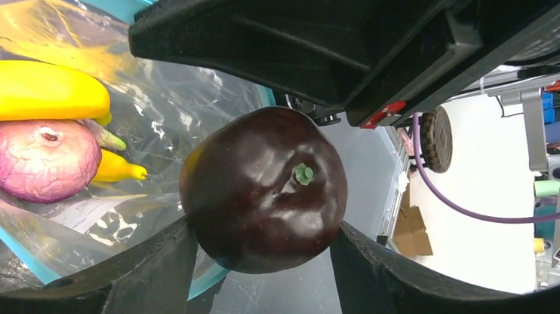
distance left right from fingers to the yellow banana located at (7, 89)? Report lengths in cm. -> left 16.5 cm
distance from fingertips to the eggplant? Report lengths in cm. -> roughly 4.2 cm
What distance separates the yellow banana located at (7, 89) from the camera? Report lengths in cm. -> roughly 20.8 cm
